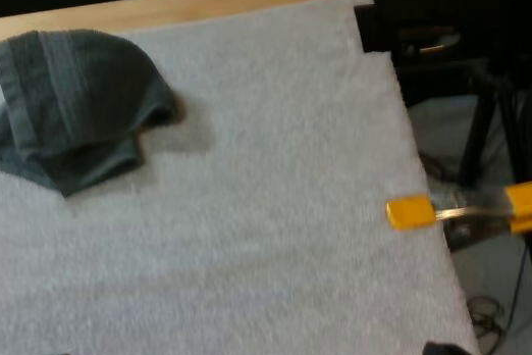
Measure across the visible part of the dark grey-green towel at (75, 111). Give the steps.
Actual size: about 14.0 cm
Edge pixels: (53, 187), (99, 32)
Size in the image = sqrt((99 - 53)^2 + (187 - 32)^2) = 162 px
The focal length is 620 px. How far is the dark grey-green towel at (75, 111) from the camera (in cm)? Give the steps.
Depth = focal length * actual size / size in the image = 620 * 14.0 / 162 = 53.6 cm
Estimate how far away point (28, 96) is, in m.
0.532
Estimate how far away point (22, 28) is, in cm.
64.4
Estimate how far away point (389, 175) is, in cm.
51.2
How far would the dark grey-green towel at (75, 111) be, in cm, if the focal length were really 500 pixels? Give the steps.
Depth = focal length * actual size / size in the image = 500 * 14.0 / 162 = 43.2 cm
